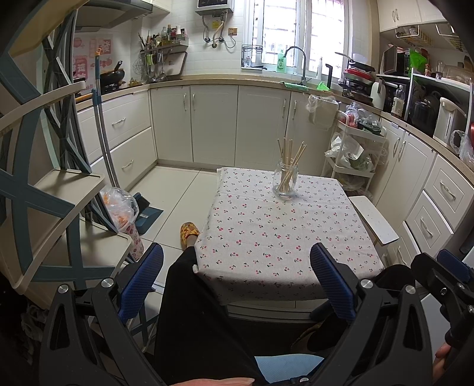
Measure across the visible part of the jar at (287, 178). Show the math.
Actual span: about 8.6 cm
Opposite edges: (273, 176), (296, 180)
Apparent span = sqrt((296 - 273)^2 + (180 - 176)^2) = 23 px
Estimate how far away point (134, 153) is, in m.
1.273
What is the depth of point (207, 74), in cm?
156.4
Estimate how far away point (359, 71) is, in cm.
101.1
